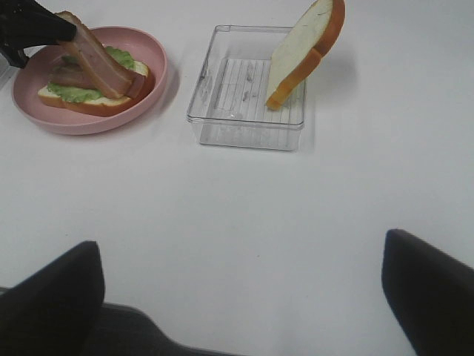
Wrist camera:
1. To slide the bacon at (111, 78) away from the centre of the photo, which side of it should you push on, right or left?
right
2. If the bacon were knocked straight sideways toward the closer of the photo's left and right edges, which edge would it head for, left or right?
left
